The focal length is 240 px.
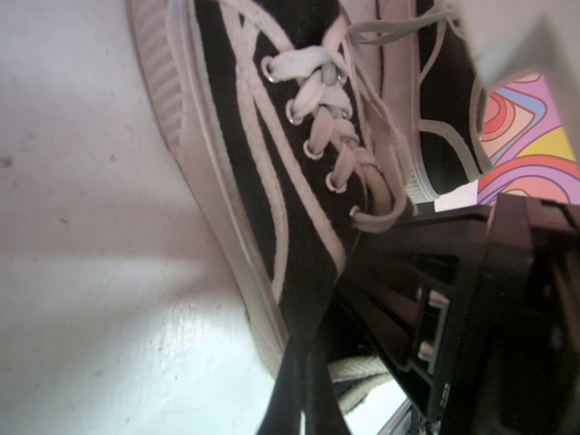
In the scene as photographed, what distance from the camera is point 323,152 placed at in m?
0.091

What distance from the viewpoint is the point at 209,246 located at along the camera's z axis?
11.9 centimetres

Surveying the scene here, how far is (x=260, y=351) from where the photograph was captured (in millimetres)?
145

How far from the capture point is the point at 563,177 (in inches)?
19.60

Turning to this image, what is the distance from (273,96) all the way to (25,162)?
0.255 ft

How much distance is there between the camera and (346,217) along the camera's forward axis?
0.309ft

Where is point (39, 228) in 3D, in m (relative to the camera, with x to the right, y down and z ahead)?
(-0.079, 0.003, 0.079)

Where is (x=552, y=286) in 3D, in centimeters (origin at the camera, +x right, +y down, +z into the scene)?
(7.3, 1.8, 6.6)

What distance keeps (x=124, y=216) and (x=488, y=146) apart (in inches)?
30.46

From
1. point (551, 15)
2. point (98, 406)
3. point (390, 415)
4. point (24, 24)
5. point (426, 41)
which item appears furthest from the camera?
point (390, 415)

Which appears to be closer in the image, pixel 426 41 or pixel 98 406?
pixel 98 406

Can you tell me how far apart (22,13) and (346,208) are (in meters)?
0.115

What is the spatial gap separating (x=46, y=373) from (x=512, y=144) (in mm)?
806

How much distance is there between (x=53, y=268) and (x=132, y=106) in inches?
2.30

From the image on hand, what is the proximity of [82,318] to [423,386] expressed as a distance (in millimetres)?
127

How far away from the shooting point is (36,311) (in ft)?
0.264

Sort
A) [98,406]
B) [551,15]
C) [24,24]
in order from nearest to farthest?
1. [551,15]
2. [24,24]
3. [98,406]

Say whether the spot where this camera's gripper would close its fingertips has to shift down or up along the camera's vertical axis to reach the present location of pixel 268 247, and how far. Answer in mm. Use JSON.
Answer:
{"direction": "up", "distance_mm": 39}

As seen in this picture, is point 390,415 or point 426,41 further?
point 390,415

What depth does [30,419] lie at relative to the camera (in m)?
0.082

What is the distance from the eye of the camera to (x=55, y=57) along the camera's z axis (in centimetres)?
7.7

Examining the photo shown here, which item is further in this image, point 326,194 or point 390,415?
point 390,415

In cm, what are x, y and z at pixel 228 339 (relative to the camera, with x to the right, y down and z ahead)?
(-3.2, 6.0, 13.0)

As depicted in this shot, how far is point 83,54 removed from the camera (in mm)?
81

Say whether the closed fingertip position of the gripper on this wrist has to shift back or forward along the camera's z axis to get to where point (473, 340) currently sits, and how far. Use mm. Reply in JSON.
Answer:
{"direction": "back", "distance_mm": 23}

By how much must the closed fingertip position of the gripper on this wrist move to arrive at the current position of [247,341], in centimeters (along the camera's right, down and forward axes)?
(-2.7, 1.6, 4.2)

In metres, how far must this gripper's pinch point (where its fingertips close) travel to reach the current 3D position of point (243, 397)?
0.069
